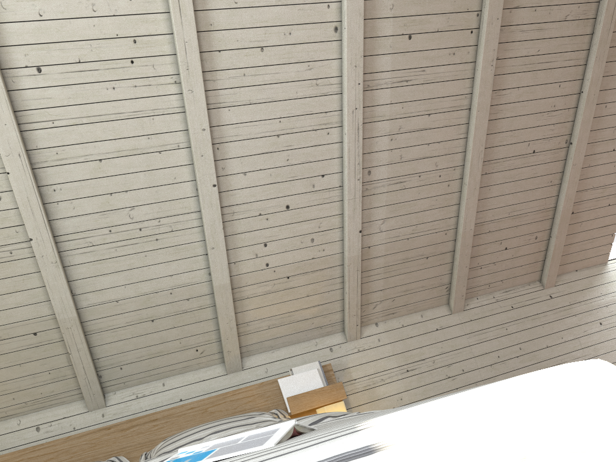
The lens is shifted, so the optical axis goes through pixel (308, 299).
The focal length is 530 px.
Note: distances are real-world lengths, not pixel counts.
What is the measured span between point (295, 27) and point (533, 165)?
1353 millimetres

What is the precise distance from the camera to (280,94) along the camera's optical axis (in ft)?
6.37

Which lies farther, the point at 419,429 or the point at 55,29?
the point at 55,29

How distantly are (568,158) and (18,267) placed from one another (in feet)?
8.12

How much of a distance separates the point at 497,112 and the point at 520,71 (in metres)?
0.18

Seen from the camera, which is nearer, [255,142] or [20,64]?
[20,64]

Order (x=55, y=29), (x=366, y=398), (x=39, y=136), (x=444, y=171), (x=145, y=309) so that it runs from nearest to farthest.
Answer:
(x=55, y=29) < (x=39, y=136) < (x=145, y=309) < (x=444, y=171) < (x=366, y=398)

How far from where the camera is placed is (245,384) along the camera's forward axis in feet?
7.92

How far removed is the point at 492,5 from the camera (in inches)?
80.2

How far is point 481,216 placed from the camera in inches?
101

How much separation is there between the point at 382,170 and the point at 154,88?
971 mm

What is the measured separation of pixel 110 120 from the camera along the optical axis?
1781 mm

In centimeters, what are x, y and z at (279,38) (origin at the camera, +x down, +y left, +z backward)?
(-91, 10, -185)

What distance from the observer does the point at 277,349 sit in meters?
2.50

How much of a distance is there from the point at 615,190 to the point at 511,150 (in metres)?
0.81

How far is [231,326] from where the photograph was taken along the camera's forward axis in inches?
90.3

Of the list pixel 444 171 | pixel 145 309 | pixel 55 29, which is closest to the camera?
pixel 55 29

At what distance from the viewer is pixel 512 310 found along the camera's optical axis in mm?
2848

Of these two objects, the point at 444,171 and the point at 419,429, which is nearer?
the point at 419,429

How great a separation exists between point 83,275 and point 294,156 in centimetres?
93

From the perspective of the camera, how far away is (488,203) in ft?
8.37

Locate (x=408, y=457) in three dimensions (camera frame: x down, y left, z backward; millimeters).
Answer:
(158, -101, -531)

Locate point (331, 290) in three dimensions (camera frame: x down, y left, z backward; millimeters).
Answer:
(-44, -110, -2450)
